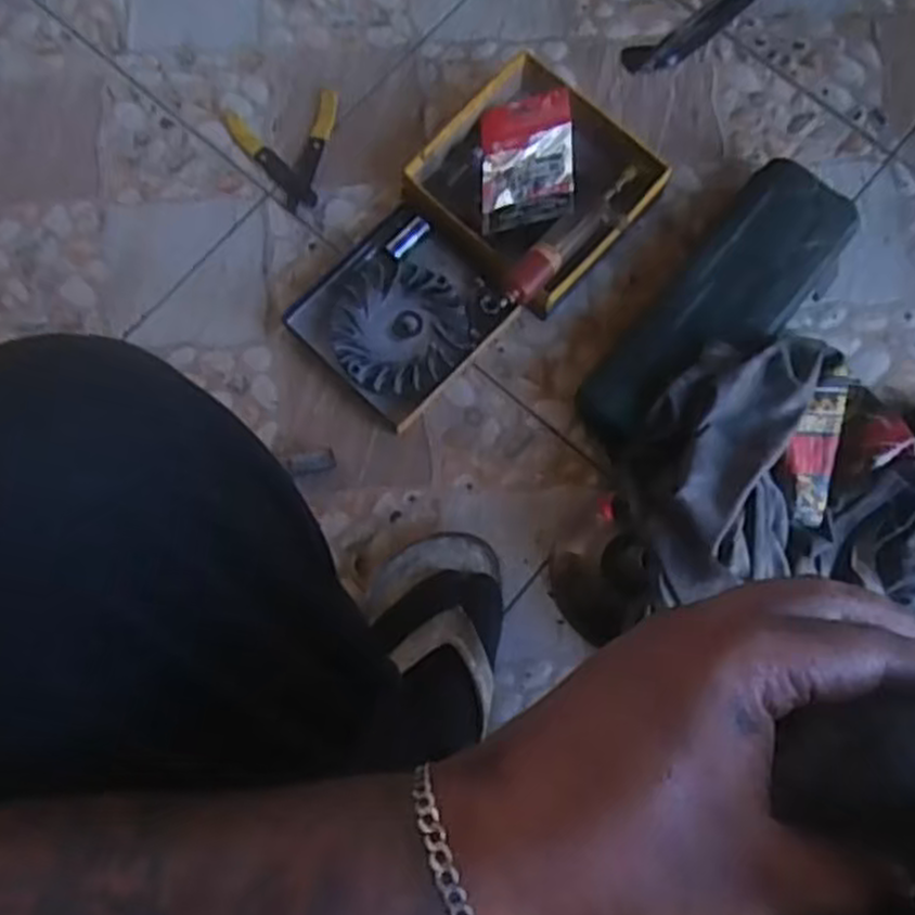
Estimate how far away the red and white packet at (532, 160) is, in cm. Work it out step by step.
Edges: (526, 97), (528, 225)
True span across the line of sight ~ 11.0 cm
Span in the image = sqrt((528 - 526)**2 + (225 - 97)**2) = 128 px
Focal length ~ 850 px
Depth = focal length * true span / span in the image = 850 * 11.0 / 128 = 73.0 cm
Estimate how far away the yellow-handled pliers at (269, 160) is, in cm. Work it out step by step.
Edges: (222, 111), (313, 206)
True span across the line of sight ~ 12.1 cm
Span in the image = sqrt((313 - 222)**2 + (206 - 111)**2) = 132 px
Depth = focal length * true span / span in the image = 850 * 12.1 / 132 = 77.9 cm
